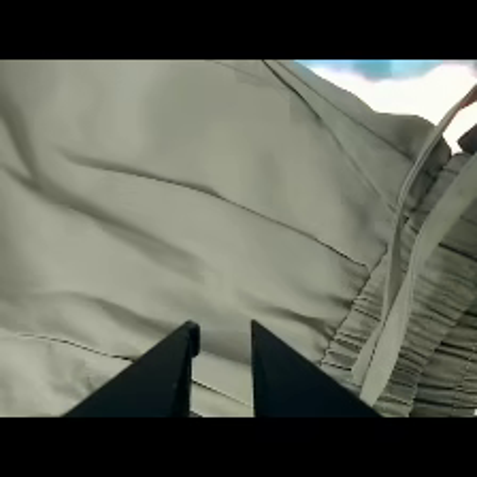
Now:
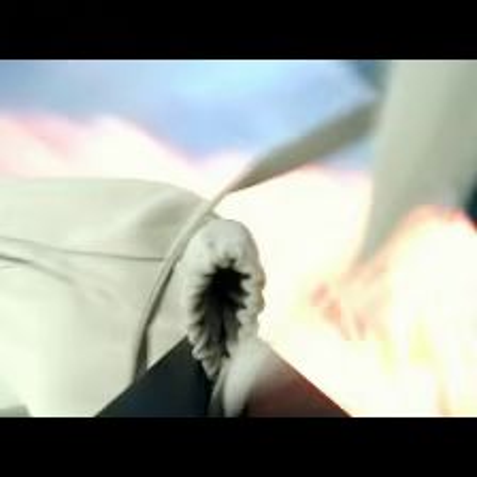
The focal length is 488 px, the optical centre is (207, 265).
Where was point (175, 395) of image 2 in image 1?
on the gripper
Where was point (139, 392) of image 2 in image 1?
on the gripper
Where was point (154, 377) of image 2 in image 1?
on the gripper
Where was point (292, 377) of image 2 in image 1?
on the gripper
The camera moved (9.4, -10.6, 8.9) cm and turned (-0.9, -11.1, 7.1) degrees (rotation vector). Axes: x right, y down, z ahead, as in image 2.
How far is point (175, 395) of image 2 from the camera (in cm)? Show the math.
Match in image 1: it moves with the camera, so can't triangulate
Estimated depth ≈ 11.2 cm
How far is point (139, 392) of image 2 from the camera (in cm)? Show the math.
Match in image 1: it moves with the camera, so can't triangulate
Estimated depth ≈ 11.4 cm
